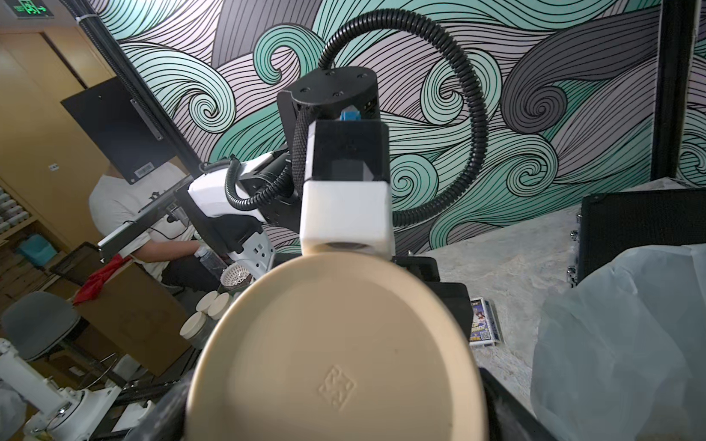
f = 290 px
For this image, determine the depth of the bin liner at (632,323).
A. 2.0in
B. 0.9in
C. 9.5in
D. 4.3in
C
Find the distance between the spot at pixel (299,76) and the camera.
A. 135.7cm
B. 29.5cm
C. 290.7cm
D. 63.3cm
D
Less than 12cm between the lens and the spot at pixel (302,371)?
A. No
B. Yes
B
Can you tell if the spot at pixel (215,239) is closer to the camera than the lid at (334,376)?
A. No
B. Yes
A
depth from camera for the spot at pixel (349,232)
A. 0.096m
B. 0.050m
A
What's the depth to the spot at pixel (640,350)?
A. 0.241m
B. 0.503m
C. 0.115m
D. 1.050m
A
